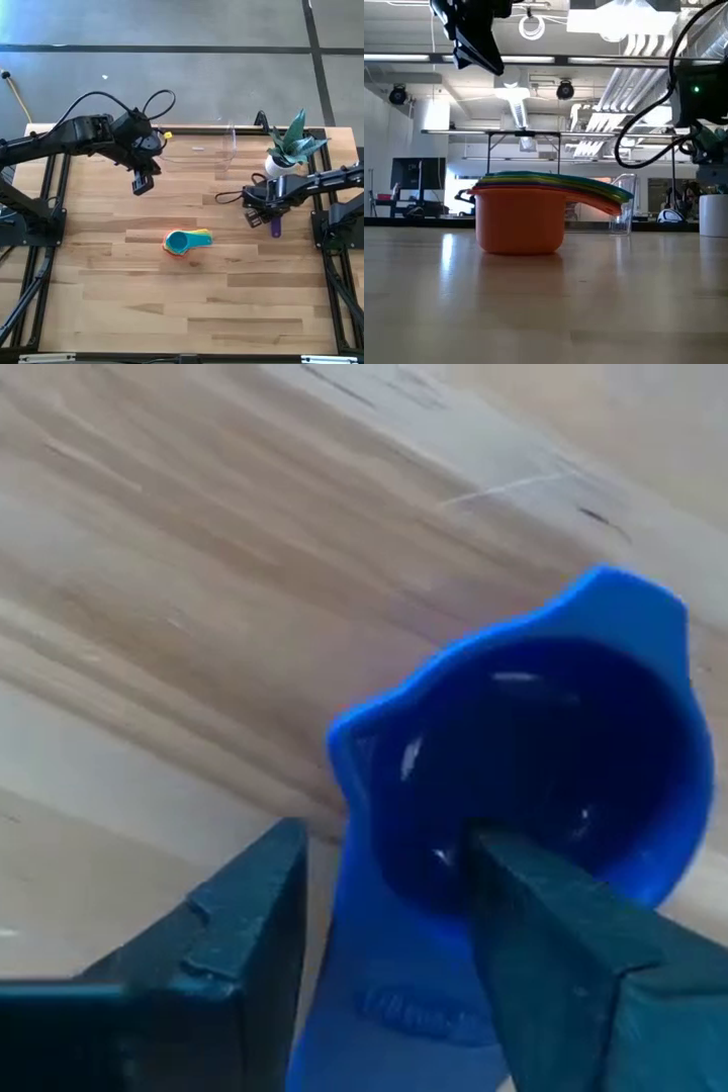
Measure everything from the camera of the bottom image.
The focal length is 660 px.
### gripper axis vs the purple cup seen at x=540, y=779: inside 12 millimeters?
No

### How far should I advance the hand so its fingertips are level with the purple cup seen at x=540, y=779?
About 6 millimeters

